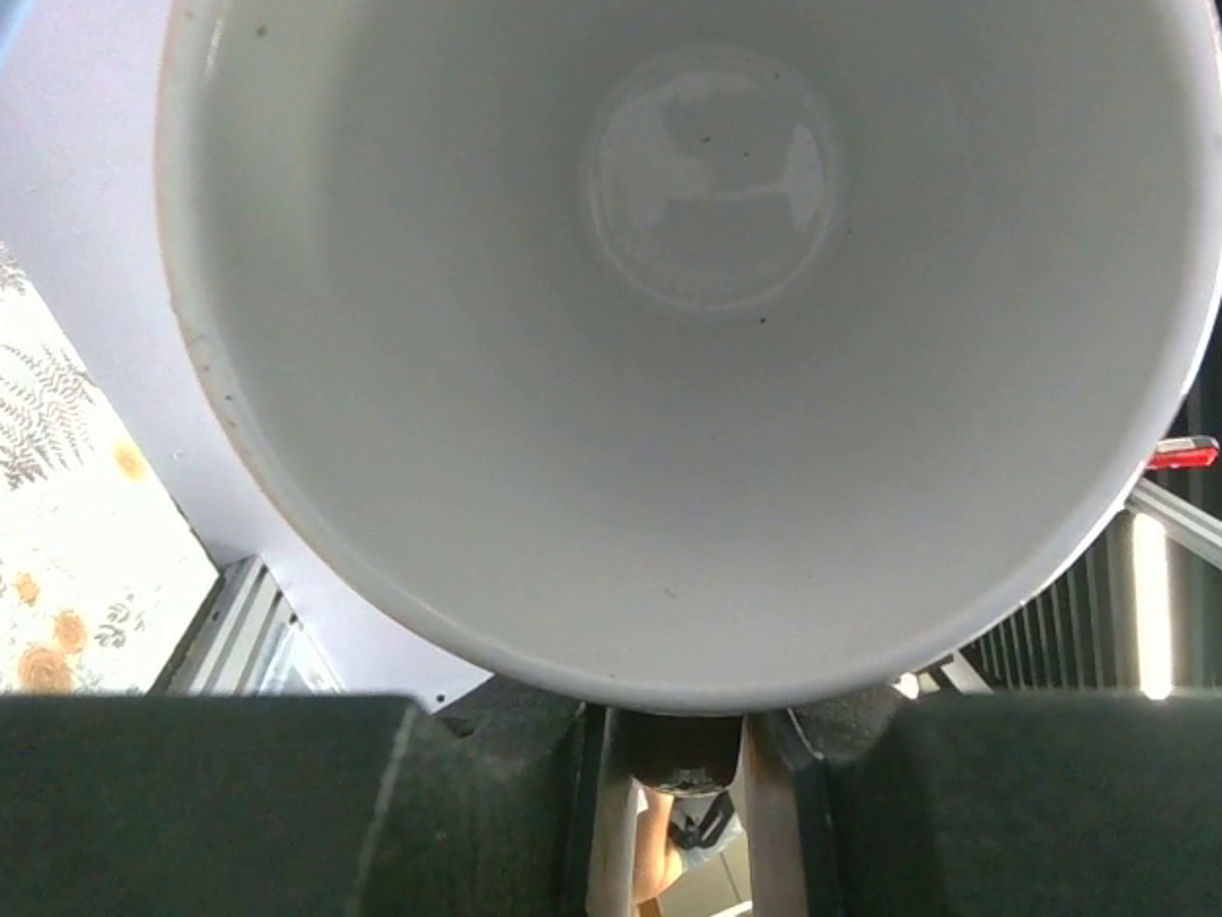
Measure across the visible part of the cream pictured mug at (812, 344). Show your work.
Real size ~ 8.7 cm
Edges: (188, 344), (1203, 344)
Size in the image = 1203 - 188 = 1015 px
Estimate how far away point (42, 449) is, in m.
0.559
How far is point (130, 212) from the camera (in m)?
0.672
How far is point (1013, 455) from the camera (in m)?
0.083
